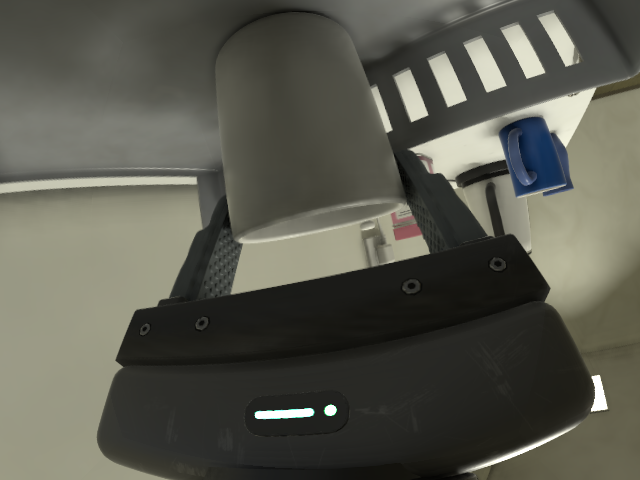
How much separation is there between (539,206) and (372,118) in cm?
329.6

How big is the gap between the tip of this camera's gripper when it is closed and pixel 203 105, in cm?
9.6

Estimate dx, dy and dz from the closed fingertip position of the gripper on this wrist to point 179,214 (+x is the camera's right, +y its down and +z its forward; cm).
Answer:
(-16.5, -0.3, 16.7)

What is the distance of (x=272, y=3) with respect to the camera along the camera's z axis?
3.79 inches

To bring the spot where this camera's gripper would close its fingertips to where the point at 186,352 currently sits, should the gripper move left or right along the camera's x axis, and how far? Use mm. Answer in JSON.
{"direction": "left", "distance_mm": 30}

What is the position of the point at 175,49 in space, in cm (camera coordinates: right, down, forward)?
(-6.9, -9.1, 10.7)

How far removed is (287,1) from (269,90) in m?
0.048

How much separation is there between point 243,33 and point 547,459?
2485 mm

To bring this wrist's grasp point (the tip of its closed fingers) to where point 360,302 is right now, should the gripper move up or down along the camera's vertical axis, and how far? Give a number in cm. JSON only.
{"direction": "down", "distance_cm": 4.1}

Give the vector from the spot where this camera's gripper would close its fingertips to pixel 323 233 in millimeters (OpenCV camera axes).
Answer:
(8, 16, 353)

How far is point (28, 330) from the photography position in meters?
0.165

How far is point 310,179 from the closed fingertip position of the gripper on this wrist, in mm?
56

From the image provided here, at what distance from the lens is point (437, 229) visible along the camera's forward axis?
91mm

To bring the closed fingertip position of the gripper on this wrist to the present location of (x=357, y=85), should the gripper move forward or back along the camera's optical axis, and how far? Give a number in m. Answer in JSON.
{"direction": "back", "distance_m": 0.043}

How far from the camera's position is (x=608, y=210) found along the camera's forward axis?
1.922 m

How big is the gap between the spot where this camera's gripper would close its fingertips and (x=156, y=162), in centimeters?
16.6

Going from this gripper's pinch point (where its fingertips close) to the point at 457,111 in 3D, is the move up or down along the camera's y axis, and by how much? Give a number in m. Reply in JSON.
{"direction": "up", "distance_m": 0.041}

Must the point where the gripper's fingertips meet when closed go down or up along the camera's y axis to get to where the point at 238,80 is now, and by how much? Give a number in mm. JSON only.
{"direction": "up", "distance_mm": 38}

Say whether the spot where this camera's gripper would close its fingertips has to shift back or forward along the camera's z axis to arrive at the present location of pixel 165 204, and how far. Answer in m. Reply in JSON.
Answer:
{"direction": "forward", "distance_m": 0.156}

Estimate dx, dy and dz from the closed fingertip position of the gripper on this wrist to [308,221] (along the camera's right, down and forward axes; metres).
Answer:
(-0.005, 0.017, 0.019)
